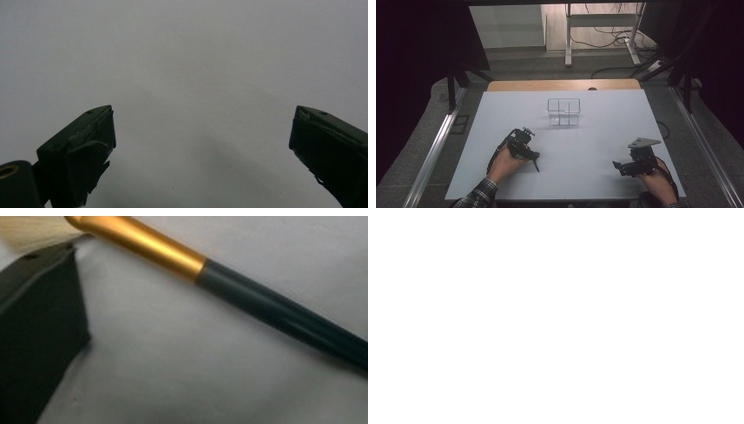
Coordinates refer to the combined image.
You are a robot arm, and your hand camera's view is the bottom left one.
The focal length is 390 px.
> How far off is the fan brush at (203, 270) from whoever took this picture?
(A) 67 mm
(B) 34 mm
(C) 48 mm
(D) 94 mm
D
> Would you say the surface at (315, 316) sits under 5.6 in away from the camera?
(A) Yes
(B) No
A
